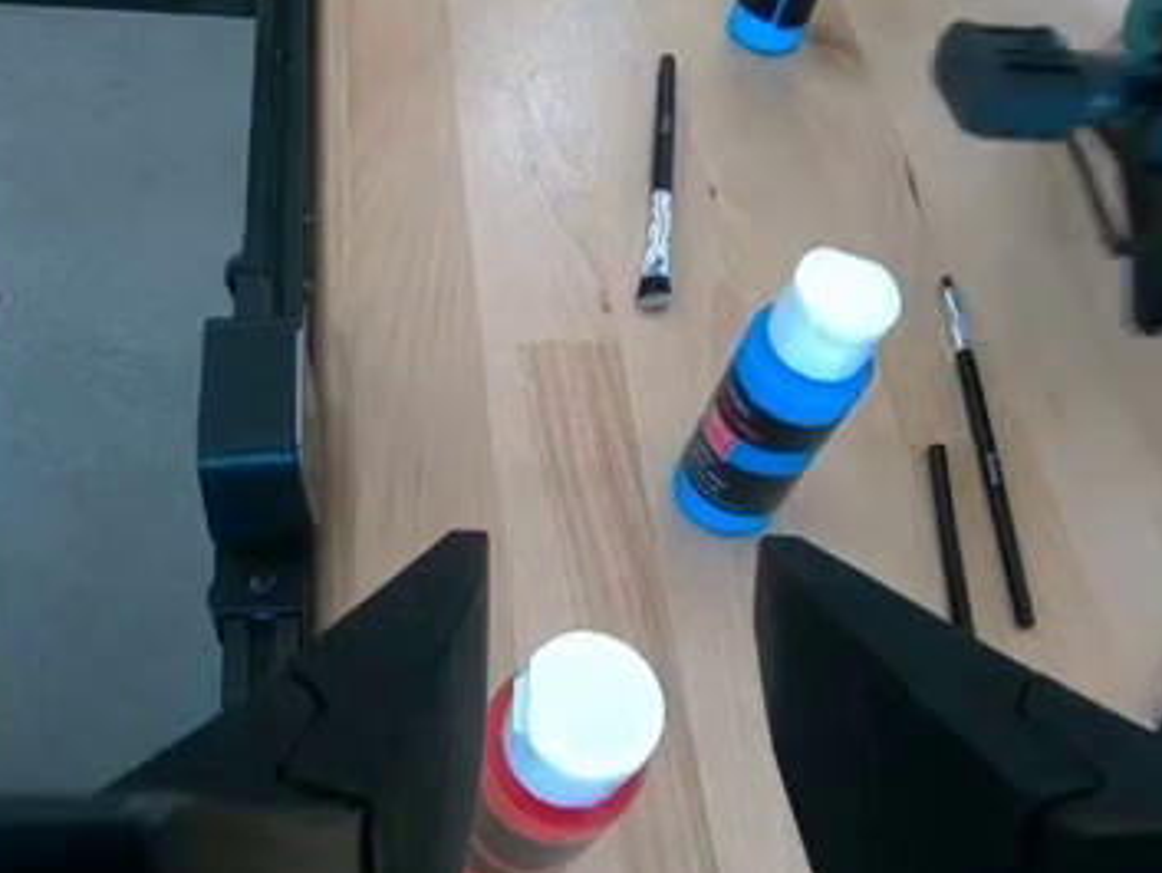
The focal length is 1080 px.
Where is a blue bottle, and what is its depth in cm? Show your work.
Location: (798, 373)
Endpoints: (732, 365), (837, 420)
Size in pixels = sqrt((837 - 732)^2 + (420 - 365)^2) = 119 px
Actual size: about 3.0 cm
Distance from the camera = focal length * actual size / size in pixels = 1080 * 3.0 / 119 = 27.2 cm
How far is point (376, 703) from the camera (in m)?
0.069
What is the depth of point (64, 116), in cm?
146.0
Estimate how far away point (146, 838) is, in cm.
3.5
